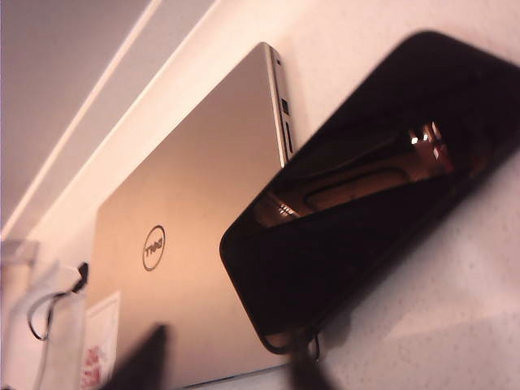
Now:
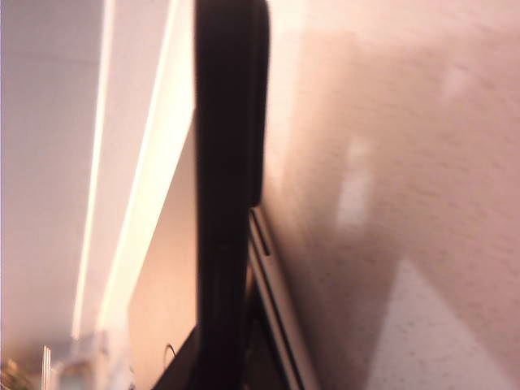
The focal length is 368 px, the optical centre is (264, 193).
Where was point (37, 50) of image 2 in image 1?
out of view
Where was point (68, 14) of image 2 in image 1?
out of view
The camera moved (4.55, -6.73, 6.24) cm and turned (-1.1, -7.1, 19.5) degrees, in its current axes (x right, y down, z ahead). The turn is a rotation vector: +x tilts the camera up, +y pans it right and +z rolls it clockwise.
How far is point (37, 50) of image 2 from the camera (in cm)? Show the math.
Match in image 1: out of view, so can't triangulate
Depth ≈ 34.7 cm
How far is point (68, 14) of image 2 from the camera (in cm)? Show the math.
Match in image 1: out of view, so can't triangulate
Depth ≈ 33.0 cm
